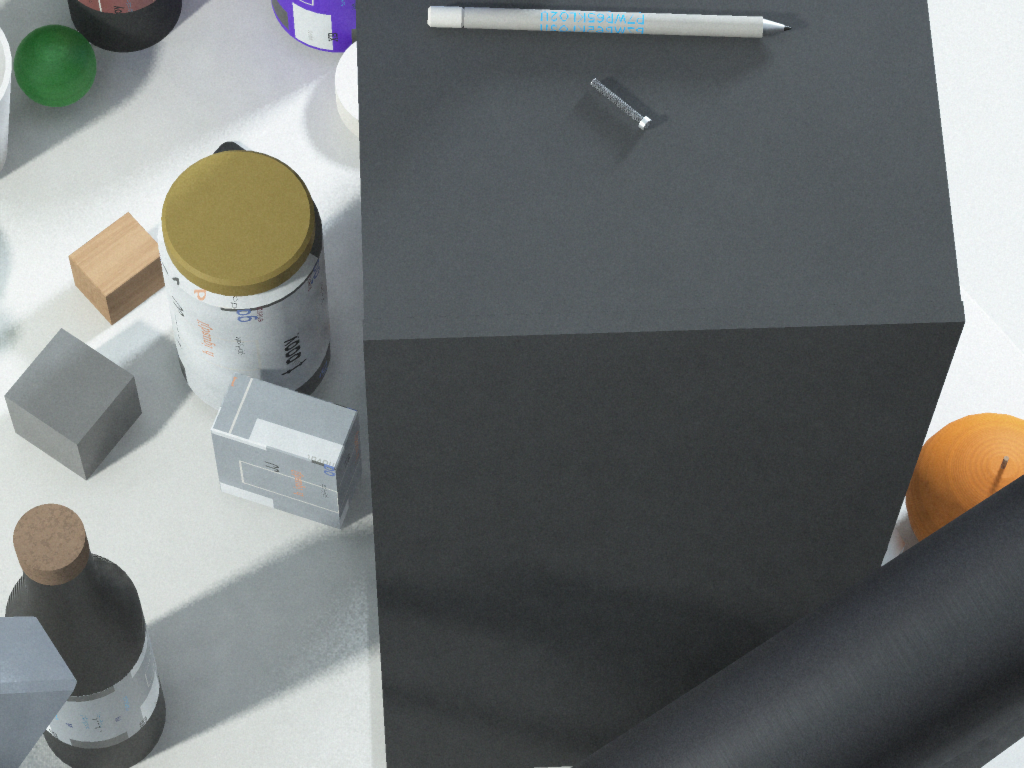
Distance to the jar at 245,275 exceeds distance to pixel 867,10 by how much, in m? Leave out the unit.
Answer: 0.32
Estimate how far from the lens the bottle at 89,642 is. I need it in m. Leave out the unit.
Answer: 1.37
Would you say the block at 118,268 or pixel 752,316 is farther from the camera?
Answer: block at 118,268
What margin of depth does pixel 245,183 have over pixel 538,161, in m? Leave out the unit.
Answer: 0.37
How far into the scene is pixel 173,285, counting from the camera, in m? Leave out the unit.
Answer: 1.49
